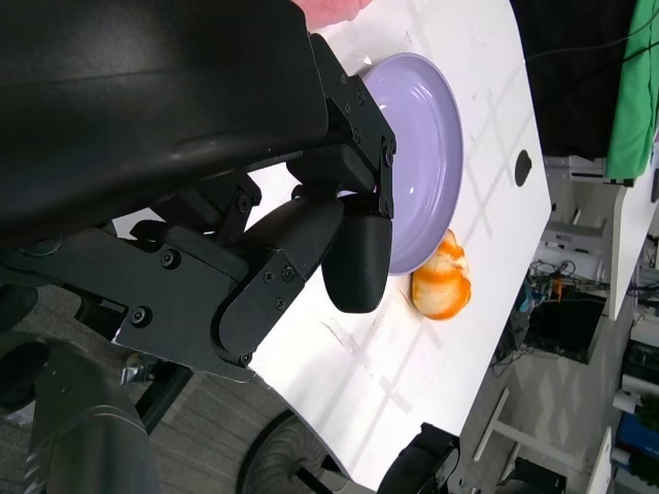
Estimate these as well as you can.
Query: Which is closer to where the photo was taken from, the point at (99, 324) or the point at (60, 217)?
a) the point at (60, 217)
b) the point at (99, 324)
Result: a) the point at (60, 217)
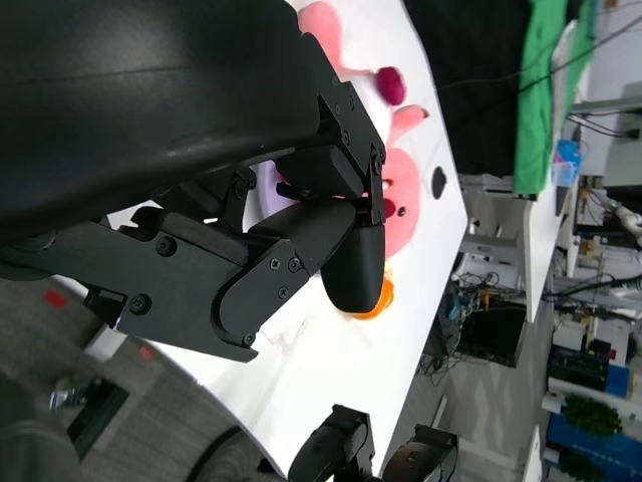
Query: Which is closer to where the photo was taken from, the point at (368, 401) or the point at (446, 88)?
a) the point at (368, 401)
b) the point at (446, 88)
Result: a) the point at (368, 401)
